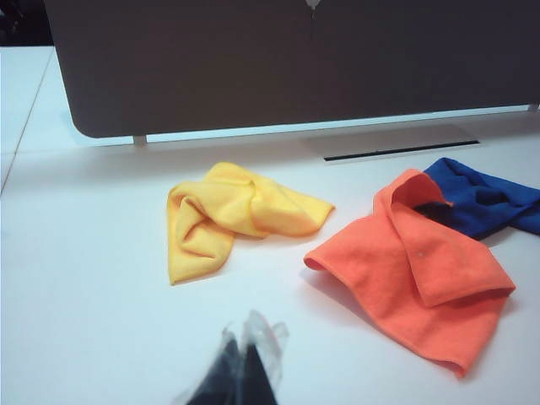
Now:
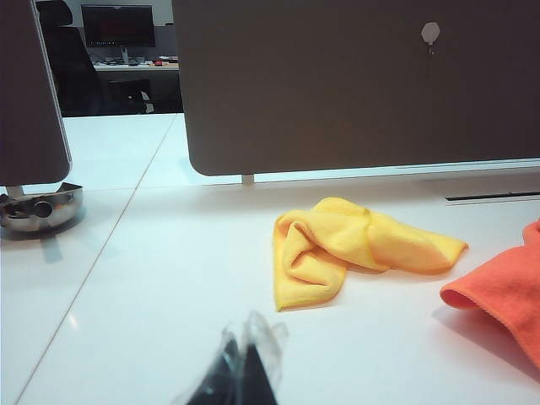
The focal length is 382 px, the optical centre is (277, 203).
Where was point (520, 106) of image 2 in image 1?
[390, 70]
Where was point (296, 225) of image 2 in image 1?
[187, 200]
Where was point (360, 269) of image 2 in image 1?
[245, 237]
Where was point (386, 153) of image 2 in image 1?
[275, 113]
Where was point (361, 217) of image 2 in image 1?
[247, 188]
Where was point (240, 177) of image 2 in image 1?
[131, 138]
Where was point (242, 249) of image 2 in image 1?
[136, 222]
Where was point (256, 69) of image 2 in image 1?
[139, 28]
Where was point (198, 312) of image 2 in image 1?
[96, 293]
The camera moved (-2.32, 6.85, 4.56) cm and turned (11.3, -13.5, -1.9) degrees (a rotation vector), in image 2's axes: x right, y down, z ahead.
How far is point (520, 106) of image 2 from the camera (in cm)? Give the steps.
Match in image 1: (390, 70)
Lens distortion: small
Without the rotation = (390, 70) rotated by (-11.3, 13.5, 1.9) degrees = (492, 147)
Shift in y = 147 - 106 = 41 px
Pixels from centre = 147 - 203 = -56 px
Depth = (focal length * move down - pixels from centre * move ahead) / shift = (382 * 6.85 - (-56) * 4.56) / 41 = (2616.7 - (-255.36)) / 41 = 2872.06 / 41 = 70.1 cm
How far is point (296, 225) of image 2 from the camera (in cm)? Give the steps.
Match in image 1: (187, 200)
Lens distortion: small
Without the rotation = (187, 200) rotated by (-11.3, 13.5, 1.9) degrees = (277, 274)
Shift in y = 274 - 225 = 49 px
Pixels from centre = 274 - 203 = 71 px
Depth = (focal length * move down - pixels from centre * move ahead) / shift = (382 * 6.85 - 71 * 4.56) / 49 = (2616.7 - 323.76) / 49 = 2292.94 / 49 = 46.8 cm
